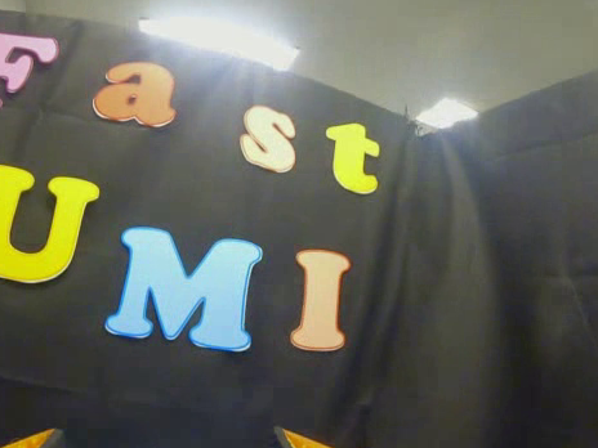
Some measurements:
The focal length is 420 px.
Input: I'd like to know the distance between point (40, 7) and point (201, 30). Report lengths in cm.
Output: Roughly 117.2 cm.
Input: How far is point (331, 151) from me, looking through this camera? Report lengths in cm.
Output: Roughly 129.1 cm.
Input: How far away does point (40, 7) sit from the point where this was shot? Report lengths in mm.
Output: Roughly 2193 mm.
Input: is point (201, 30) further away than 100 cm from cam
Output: Yes.
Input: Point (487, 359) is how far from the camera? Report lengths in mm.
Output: Roughly 863 mm.
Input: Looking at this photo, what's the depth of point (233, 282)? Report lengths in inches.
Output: Roughly 41.0 in.
